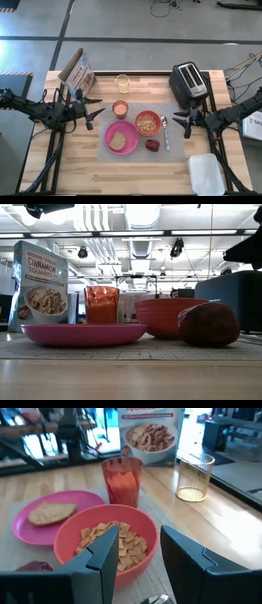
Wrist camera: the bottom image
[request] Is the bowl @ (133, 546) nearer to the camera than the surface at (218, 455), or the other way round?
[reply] bowl @ (133, 546)
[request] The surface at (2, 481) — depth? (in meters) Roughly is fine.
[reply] 0.55
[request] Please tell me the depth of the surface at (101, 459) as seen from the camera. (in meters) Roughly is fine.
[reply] 0.74
